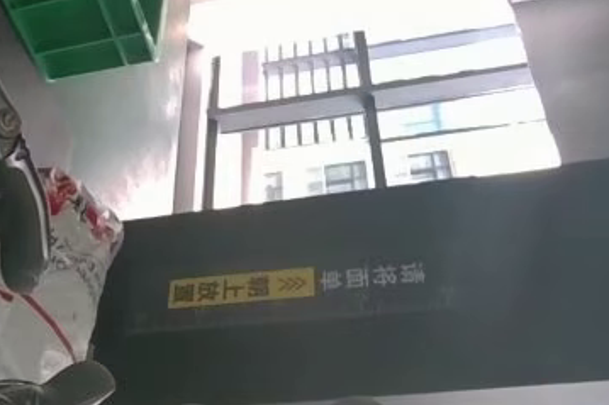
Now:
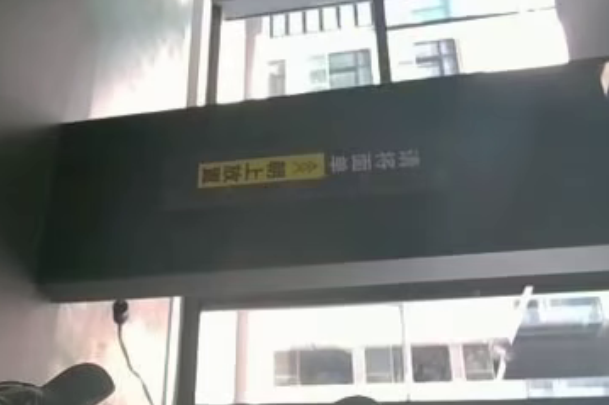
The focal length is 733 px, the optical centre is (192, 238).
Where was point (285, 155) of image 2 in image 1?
[270, 269]
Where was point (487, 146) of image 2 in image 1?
[503, 258]
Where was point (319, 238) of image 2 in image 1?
[310, 368]
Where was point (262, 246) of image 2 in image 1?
[242, 378]
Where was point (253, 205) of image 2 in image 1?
[232, 329]
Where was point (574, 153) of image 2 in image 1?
[606, 266]
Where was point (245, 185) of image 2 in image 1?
[222, 305]
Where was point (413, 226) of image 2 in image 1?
[421, 353]
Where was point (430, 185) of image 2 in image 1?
[438, 304]
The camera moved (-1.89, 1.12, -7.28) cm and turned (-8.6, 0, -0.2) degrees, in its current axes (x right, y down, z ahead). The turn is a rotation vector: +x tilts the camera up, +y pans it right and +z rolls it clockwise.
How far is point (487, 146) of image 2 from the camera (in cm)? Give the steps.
Same point in image 1: (503, 258)
Lens distortion: small
Corrected for the turn = (503, 258) rotated by (8.6, 0, 0.2) degrees = (505, 149)
Disparity in x = 505 − 487 = 18 px
Pixels from centre = 505 − 192 = 313 px
Depth = (focal length × move right − pixels from centre × move ahead) / disparity = (733 × (-1.89) − 313 × (-7.28)) / 18 = (-1385.37 − (-2278.64)) / 18 = 893.27 / 18 = 49.6 cm
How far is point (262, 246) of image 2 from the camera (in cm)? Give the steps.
Same point in image 1: (242, 378)
Lens distortion: small
Corrected for the turn = (242, 378) rotated by (8.6, 0, 0.2) degrees = (241, 266)
Disparity in x = 241 − 262 = -21 px
Pixels from centre = 241 − 192 = 49 px
Depth = (focal length × move right − pixels from centre × move ahead) / disparity = (733 × (-1.89) − 49 × (-7.28)) / (-21) = (-1385.37 − (-356.72)) / (-21) = -1028.65 / (-21) = 49.0 cm
